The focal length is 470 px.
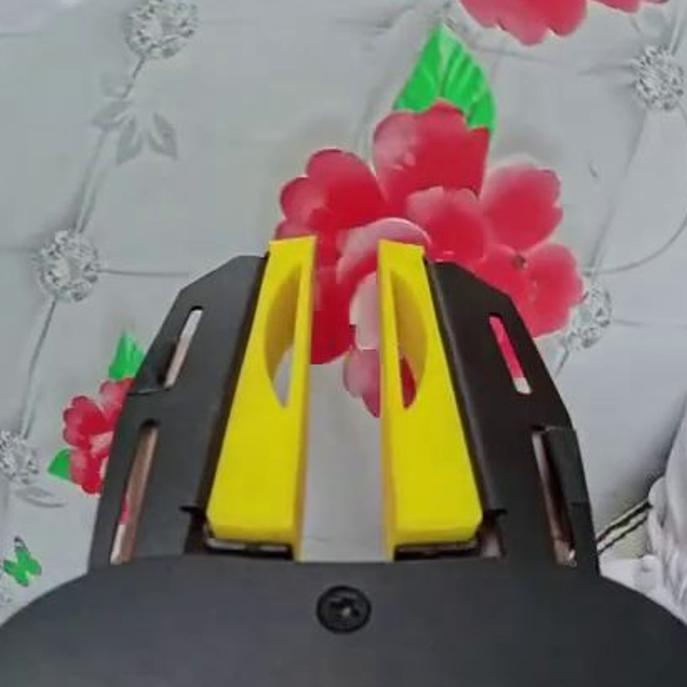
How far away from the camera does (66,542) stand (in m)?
0.230

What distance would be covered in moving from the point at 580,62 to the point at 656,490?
21.5 centimetres

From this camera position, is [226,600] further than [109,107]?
No

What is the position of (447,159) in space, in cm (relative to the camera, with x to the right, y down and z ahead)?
(4.3, -7.4, 17.9)

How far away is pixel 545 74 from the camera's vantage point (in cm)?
16.8

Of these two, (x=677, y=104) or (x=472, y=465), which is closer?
(x=472, y=465)

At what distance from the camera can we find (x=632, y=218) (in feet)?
0.601

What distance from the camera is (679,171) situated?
177 millimetres

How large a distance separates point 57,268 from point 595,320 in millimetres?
247

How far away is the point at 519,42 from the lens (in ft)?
0.537

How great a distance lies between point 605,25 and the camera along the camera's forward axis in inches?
6.29

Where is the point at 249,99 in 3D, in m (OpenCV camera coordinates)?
(-0.039, -0.098, 0.172)

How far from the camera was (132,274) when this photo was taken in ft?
0.633

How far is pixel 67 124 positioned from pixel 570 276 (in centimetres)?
23.6

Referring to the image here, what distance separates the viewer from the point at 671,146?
0.174m

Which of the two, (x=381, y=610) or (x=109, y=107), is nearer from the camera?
(x=381, y=610)

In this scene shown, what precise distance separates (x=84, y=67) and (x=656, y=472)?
13.53 inches

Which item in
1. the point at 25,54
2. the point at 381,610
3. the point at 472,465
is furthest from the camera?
the point at 25,54

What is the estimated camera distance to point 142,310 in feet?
0.646

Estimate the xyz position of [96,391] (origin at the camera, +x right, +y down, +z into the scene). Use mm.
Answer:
(-116, 27, 208)

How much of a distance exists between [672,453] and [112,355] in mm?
274

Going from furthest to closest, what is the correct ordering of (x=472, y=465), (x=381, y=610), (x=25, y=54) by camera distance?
(x=25, y=54) > (x=472, y=465) > (x=381, y=610)

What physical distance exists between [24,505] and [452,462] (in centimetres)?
25.9
